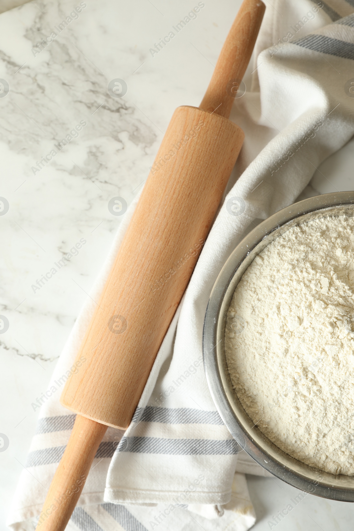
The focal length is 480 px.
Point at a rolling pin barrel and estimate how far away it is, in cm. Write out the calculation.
Position in the image: (153, 266)
Opposite edges: (92, 417), (214, 114)
Size in the image = √((214 − 92)² + (417 − 114)²) = 327 px
Real size ≈ 24.5 cm
Depth = focal length × real size / size in the image = 480 × 24.5 / 327 = 36.0 cm
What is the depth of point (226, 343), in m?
0.342
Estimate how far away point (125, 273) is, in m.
0.360
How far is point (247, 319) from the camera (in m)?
0.335
